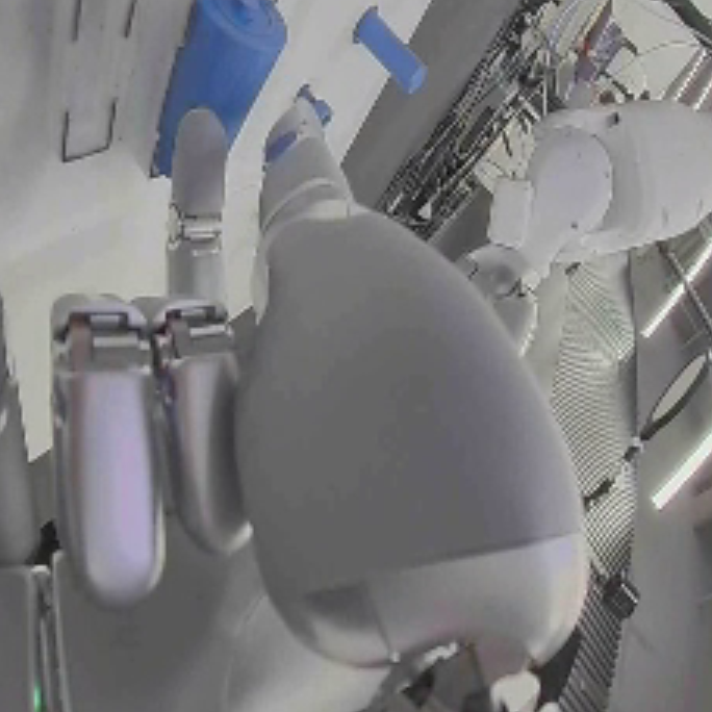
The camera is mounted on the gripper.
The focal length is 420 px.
Question: Estimate the camera's range to the surface at (120,173).
1: 244 mm
2: 147 mm
3: 89 mm
4: 404 mm
Answer: 2

Question: Estimate the camera's range to the surface at (39,298).
1: 156 mm
2: 618 mm
3: 311 mm
4: 79 mm
Answer: 1

Question: Estimate the camera's range to the surface at (454,51).
1: 731 mm
2: 418 mm
Answer: 2

